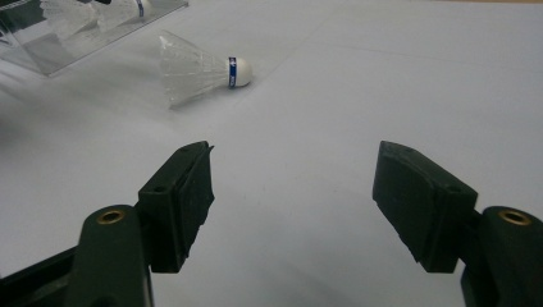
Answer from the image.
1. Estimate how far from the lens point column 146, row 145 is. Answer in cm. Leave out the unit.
22.0
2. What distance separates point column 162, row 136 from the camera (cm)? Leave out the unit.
22.5
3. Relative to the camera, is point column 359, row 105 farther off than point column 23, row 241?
yes
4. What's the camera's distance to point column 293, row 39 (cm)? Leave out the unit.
32.0
